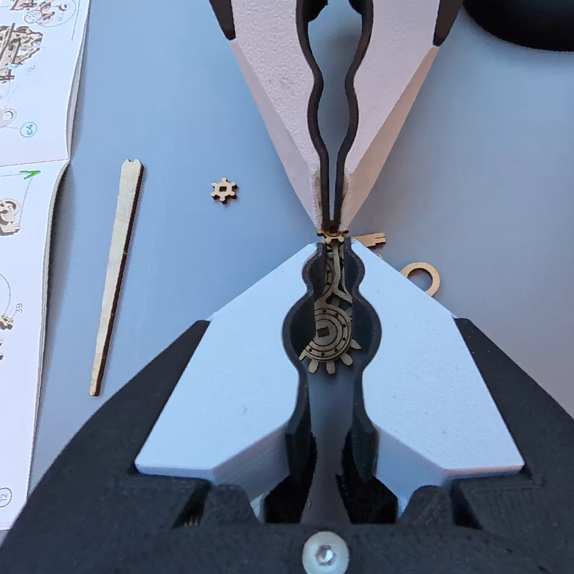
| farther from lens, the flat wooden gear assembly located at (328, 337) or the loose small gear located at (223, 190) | The loose small gear |
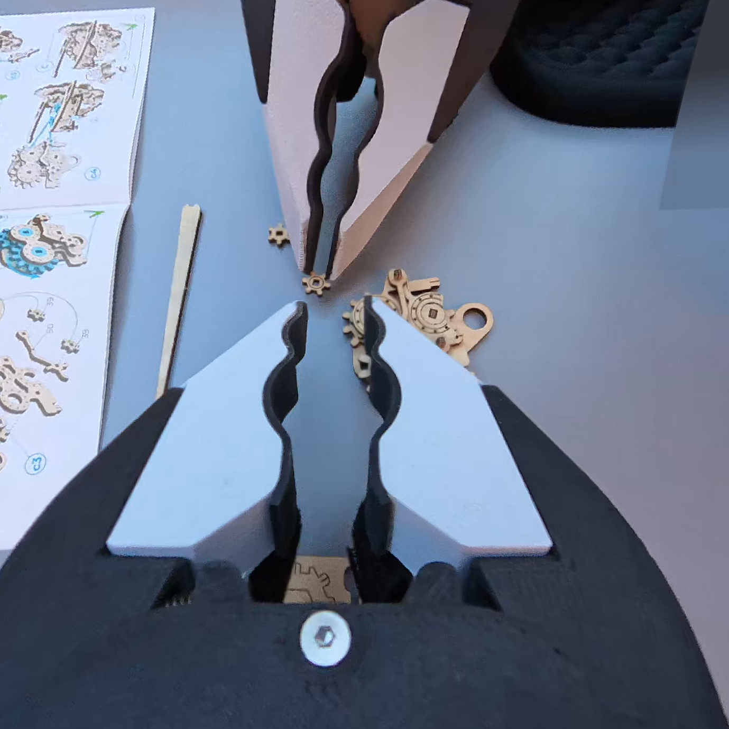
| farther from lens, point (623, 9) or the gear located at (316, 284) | Point (623, 9) |
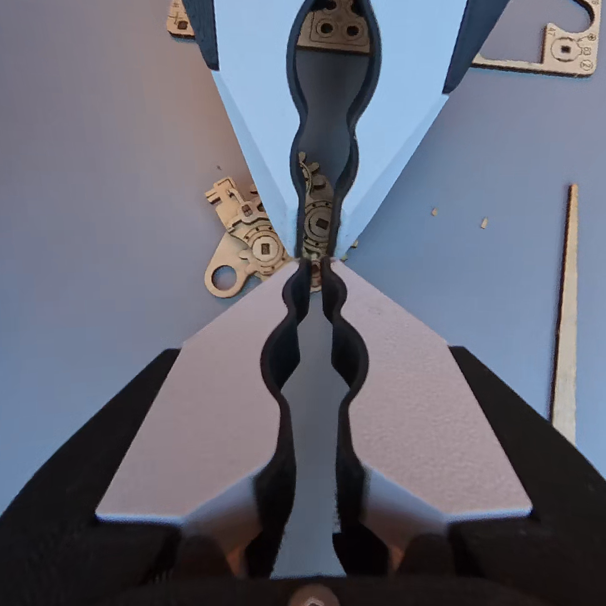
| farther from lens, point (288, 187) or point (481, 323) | Point (481, 323) |
